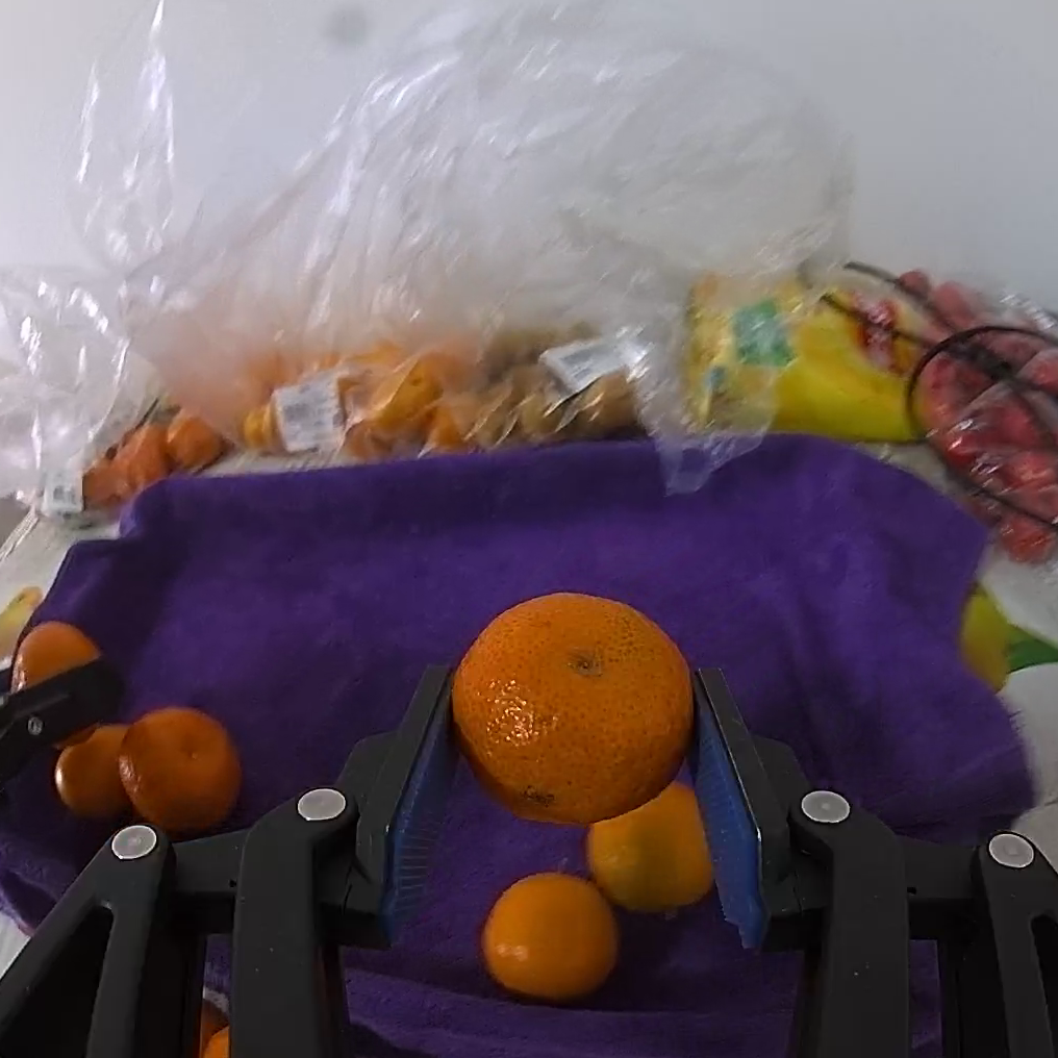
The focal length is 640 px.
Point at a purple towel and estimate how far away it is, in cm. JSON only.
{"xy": [280, 604], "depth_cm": 25.5}
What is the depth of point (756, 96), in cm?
12.8
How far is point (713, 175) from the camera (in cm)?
18.6
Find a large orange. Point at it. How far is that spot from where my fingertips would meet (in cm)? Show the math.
Where the fingertips would meet: at (578, 697), depth ≈ 12.9 cm
Large orange: at (570, 694), depth ≈ 9.8 cm
Forward = object depth − fingertip depth = 9.8 − 12.9 = -3.1 cm
Right of the fingertips ≈ -0.2 cm
Down from the fingertips ≈ -0.9 cm
Distance = √(forward² + right² + down²) = √((-3.1)² + (-0.2)² + (-0.9)²) = 3.2 cm
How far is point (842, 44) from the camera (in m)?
0.267
